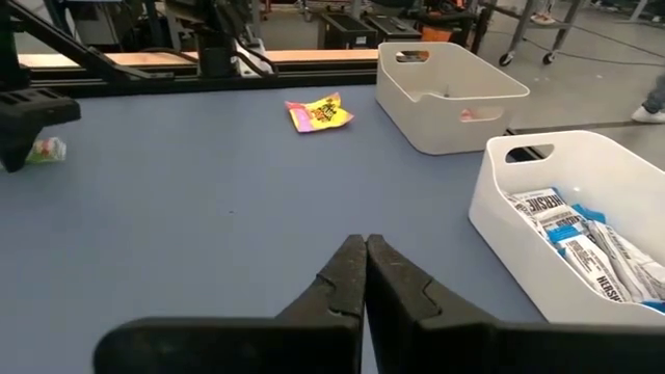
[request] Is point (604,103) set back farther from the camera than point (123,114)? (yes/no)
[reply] yes
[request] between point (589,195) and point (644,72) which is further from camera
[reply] The more distant is point (644,72).
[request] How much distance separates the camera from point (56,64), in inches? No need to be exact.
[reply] It's roughly 20 inches from the lens.
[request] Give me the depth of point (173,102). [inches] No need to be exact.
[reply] It's roughly 19 inches from the lens.
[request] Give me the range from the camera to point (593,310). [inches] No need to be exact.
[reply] Roughly 8 inches.
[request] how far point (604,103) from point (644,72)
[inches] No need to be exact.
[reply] Looks like 49 inches.
